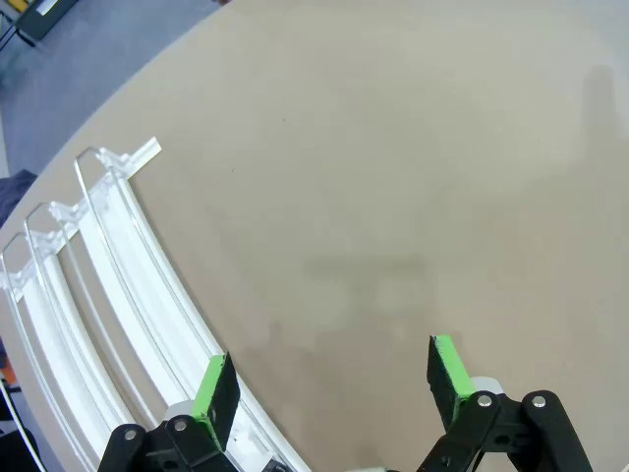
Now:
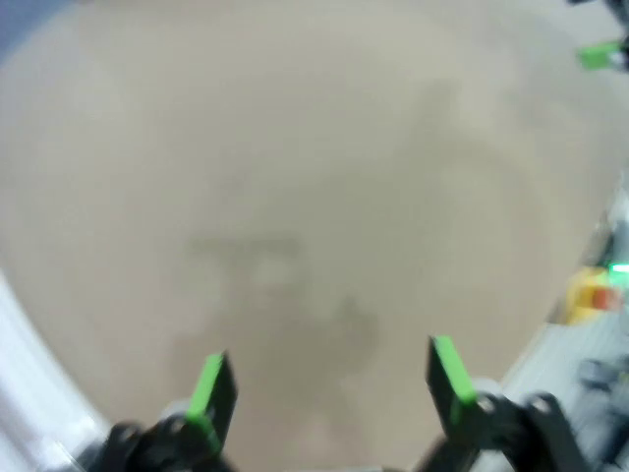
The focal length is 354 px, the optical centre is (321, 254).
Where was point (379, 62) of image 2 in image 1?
[579, 74]
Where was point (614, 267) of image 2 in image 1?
out of view
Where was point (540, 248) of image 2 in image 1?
out of view
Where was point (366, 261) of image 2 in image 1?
[581, 282]
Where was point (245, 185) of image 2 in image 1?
[469, 193]
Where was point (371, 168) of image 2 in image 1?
[585, 184]
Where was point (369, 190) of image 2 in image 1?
[585, 207]
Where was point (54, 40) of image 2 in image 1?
[231, 28]
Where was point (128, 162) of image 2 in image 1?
[338, 159]
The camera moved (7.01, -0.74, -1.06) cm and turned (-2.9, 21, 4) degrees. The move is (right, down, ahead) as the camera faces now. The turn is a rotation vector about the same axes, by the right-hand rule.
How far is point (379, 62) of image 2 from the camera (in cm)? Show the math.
Same point in image 1: (579, 74)
Lens distortion: too large to triangulate
Depth by eye ≈ 30.1 cm
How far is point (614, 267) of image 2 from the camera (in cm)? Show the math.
Same point in image 1: out of view, so can't triangulate
Depth by eye ≈ 50.8 cm
